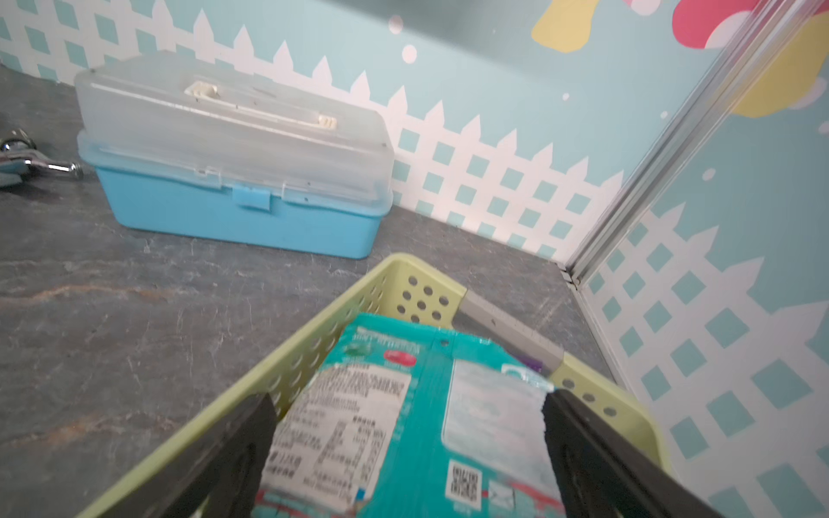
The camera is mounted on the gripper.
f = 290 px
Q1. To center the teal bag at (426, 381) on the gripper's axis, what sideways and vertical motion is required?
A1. 0.009 m right, 0.032 m down

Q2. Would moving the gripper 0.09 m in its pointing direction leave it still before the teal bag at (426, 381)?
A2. no

